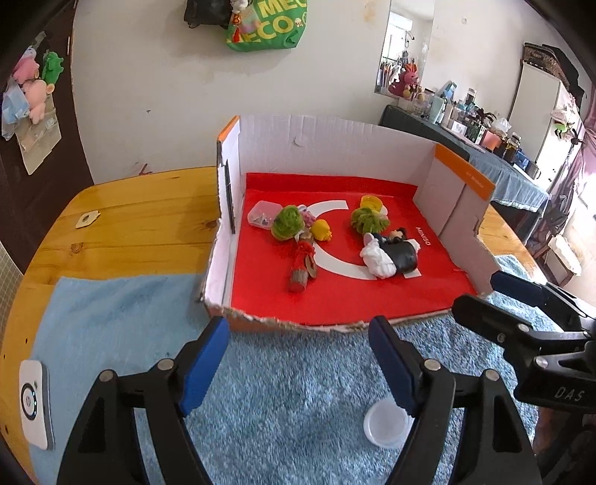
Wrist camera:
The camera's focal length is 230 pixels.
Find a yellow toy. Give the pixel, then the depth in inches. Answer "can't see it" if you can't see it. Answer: 322,230, 9 inches
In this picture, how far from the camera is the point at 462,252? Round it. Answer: 9 inches
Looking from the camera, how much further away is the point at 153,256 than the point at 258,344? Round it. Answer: 2 inches
